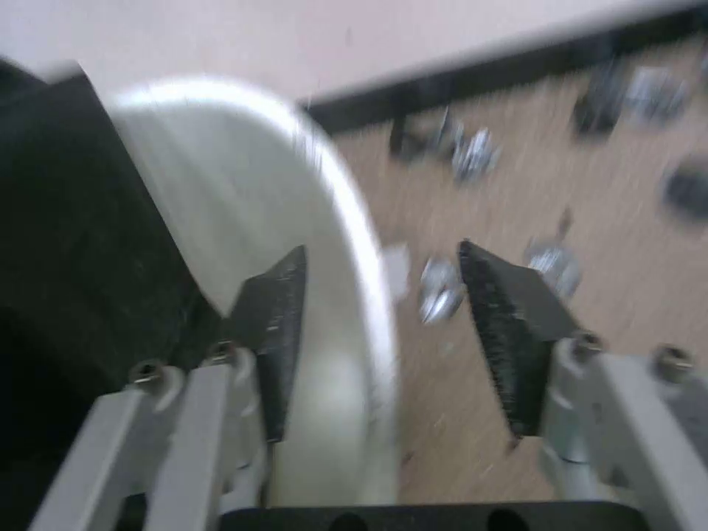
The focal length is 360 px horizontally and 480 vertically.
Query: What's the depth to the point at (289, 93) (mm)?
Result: 473 millimetres
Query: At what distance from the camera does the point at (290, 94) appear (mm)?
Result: 473 millimetres
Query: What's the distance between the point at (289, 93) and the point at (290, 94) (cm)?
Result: 0.2 centimetres
